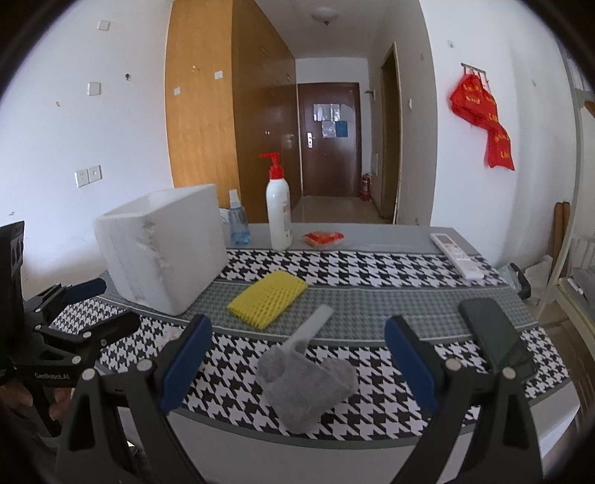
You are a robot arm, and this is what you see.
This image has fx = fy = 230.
Depth to the white foam box at pixel (x=163, y=245), please.
a) 26.3 cm
b) 41.5 cm
c) 65.6 cm
a)
If you measured from the camera, would the blue spray bottle at pixel (x=235, y=223) or the white remote at pixel (x=457, y=255) be closer?
a) the white remote
b) the blue spray bottle
a)
What distance is the pale handle at pixel (x=315, y=324) from the camera at?
a) 27.6 cm
b) 56.4 cm
c) 6.6 cm
d) 13.5 cm
a)
What is the depth value of the orange packet at pixel (x=322, y=238)?
a) 47.4 cm
b) 28.7 cm
a)
